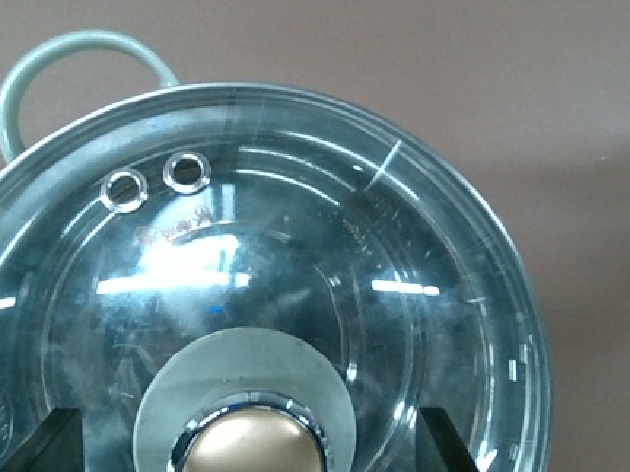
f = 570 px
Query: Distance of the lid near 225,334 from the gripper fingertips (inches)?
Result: about 1in
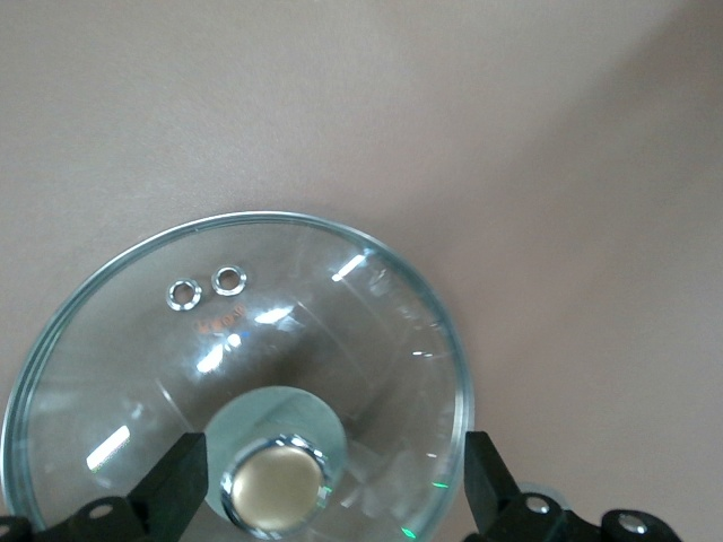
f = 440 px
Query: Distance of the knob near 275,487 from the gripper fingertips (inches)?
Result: about 2in
